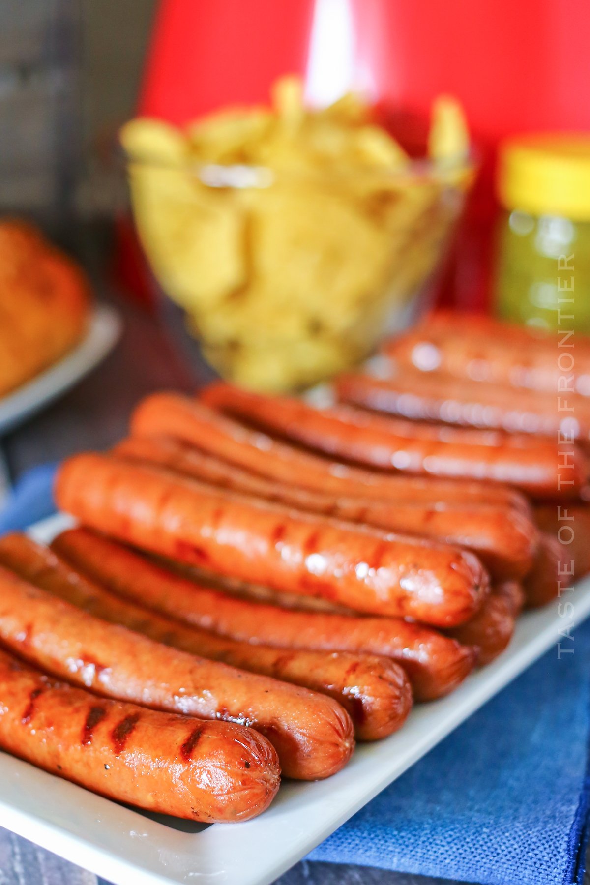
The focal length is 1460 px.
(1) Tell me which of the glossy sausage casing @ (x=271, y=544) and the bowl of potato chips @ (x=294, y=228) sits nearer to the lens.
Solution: The glossy sausage casing.
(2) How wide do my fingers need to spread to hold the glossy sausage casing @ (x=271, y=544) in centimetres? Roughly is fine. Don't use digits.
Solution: Two centimetres.
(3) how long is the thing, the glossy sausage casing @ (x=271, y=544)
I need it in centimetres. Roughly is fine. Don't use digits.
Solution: Thirteen centimetres.
